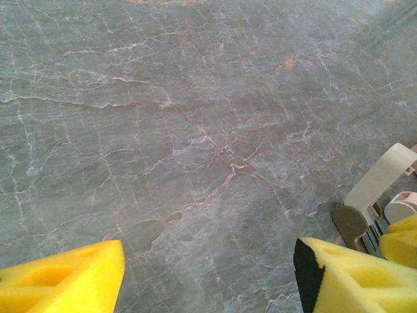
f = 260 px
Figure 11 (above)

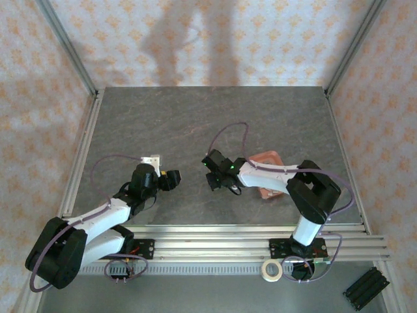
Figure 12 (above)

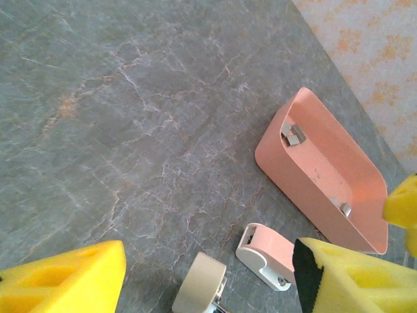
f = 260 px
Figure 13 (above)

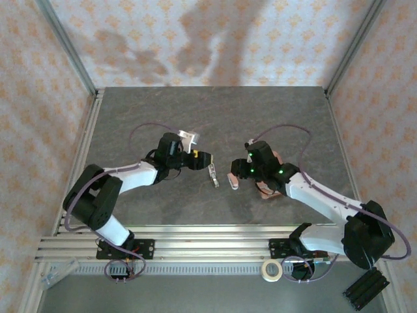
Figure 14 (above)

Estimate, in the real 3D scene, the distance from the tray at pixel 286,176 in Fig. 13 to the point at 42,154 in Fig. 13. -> 211 mm
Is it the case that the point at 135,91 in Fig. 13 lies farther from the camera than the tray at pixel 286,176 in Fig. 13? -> No
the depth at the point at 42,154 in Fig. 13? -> 162 mm
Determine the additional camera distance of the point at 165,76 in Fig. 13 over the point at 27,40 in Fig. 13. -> 66 mm
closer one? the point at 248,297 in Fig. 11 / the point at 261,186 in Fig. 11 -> The point at 248,297 in Fig. 11
